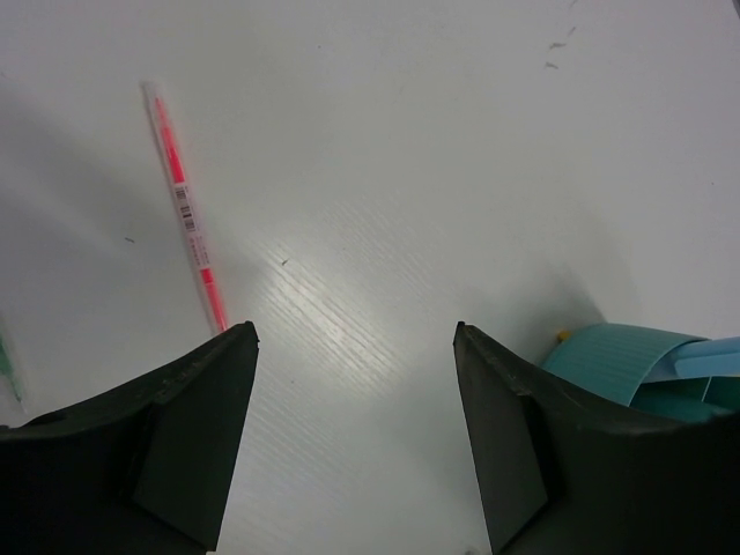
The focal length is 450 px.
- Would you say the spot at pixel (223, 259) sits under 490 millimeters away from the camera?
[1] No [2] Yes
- [2]
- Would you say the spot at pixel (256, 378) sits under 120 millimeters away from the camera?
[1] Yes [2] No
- [2]
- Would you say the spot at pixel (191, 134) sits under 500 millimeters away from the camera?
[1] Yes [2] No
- [1]
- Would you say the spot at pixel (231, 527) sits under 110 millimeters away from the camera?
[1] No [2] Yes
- [1]
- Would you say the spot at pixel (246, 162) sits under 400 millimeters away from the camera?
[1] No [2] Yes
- [2]
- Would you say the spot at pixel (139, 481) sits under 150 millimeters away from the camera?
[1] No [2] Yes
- [2]
